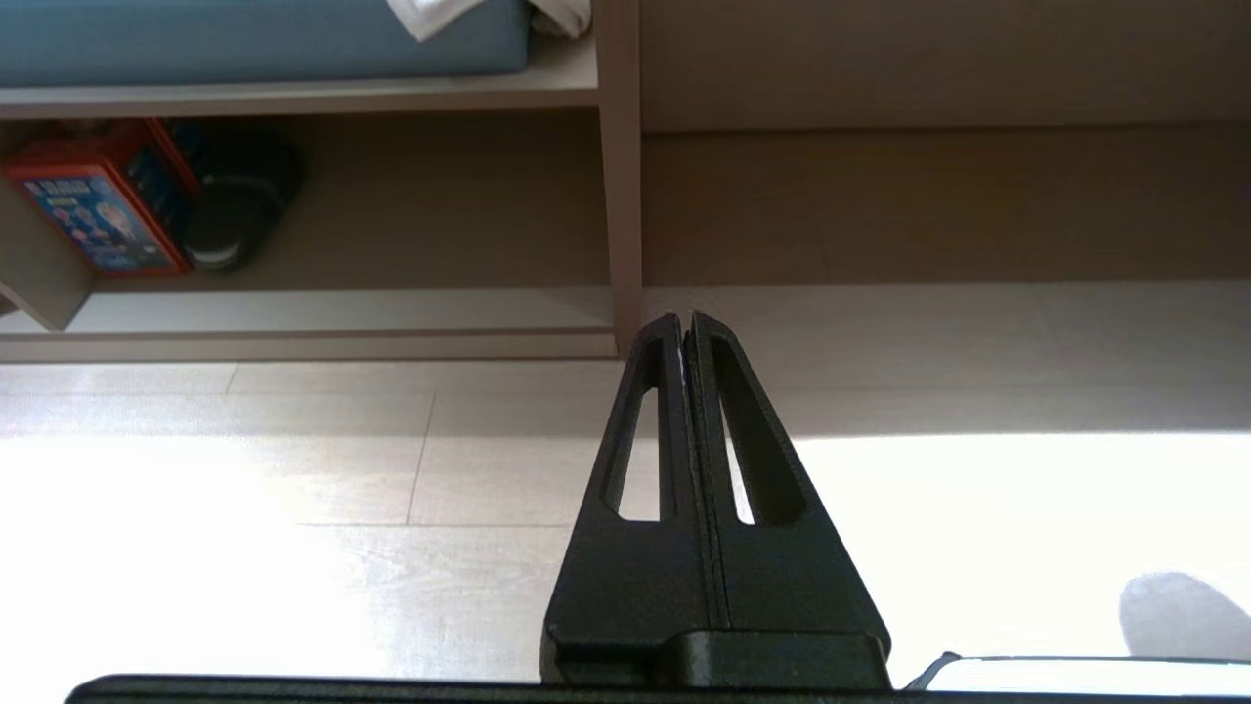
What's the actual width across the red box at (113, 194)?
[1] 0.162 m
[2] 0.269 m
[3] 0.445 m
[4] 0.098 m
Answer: 1
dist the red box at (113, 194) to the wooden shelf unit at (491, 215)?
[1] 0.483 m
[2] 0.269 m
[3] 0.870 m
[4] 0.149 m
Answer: 1
